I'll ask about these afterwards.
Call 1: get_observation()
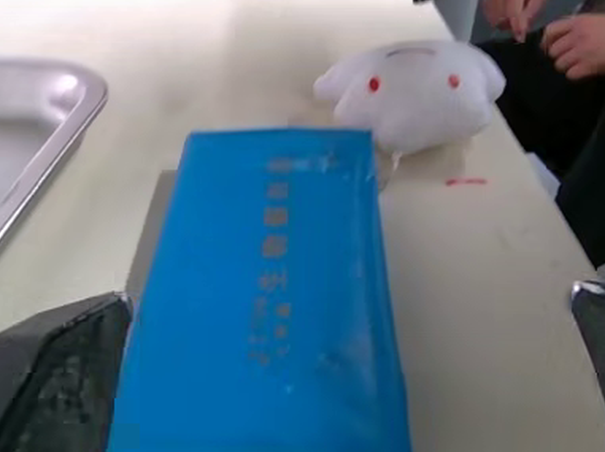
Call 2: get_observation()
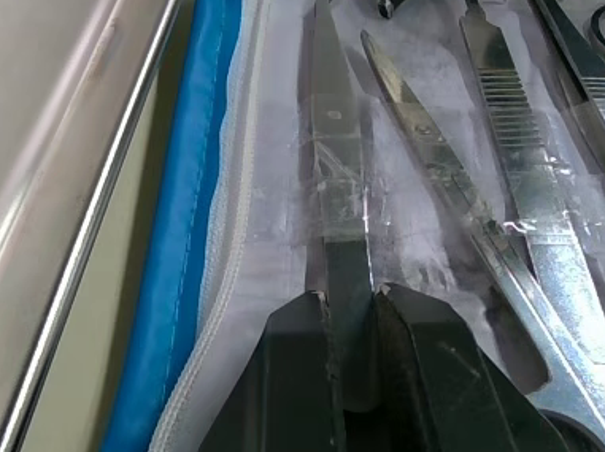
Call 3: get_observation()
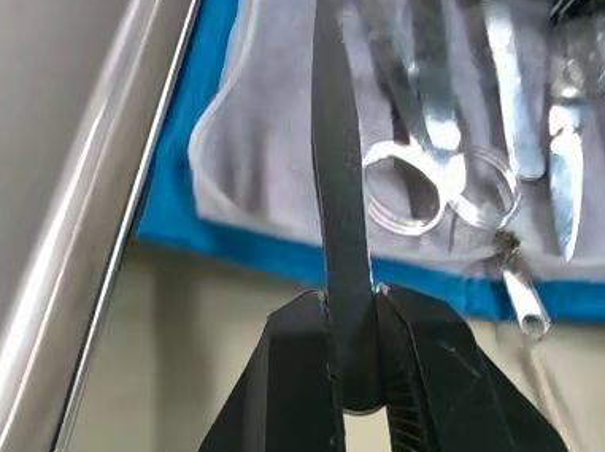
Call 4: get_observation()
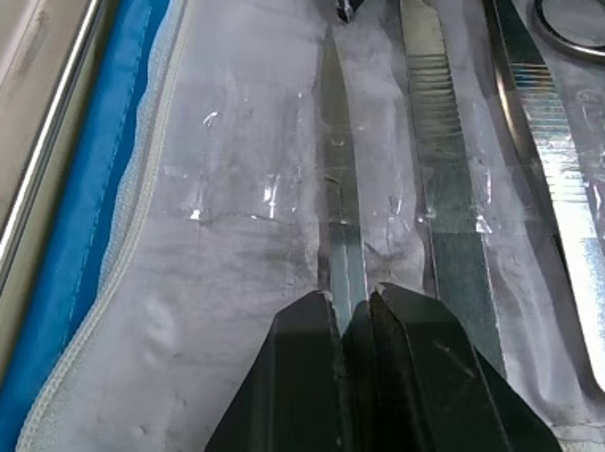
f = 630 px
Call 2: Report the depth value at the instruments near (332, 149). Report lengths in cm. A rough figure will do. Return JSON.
{"result_cm": 13}

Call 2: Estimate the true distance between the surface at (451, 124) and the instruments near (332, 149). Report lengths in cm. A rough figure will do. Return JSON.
{"result_cm": 3}

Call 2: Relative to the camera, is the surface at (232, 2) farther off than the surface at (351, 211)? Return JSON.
{"result": true}

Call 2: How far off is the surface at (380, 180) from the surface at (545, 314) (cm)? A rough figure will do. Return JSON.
{"result_cm": 4}

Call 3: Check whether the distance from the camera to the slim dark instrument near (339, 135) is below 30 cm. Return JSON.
{"result": true}

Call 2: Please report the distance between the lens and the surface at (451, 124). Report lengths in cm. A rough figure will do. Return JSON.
{"result_cm": 13}

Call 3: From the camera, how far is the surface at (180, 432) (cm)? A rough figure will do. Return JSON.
{"result_cm": 14}

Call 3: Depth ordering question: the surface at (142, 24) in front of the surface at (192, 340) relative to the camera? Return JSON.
{"result": false}

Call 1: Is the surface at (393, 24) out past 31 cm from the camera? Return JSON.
{"result": true}

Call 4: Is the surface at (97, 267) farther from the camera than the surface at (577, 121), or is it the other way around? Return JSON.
{"result": "surface at (577, 121)"}

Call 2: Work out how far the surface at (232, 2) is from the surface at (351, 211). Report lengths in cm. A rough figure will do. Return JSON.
{"result_cm": 7}

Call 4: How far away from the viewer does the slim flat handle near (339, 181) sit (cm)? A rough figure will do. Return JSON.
{"result_cm": 12}

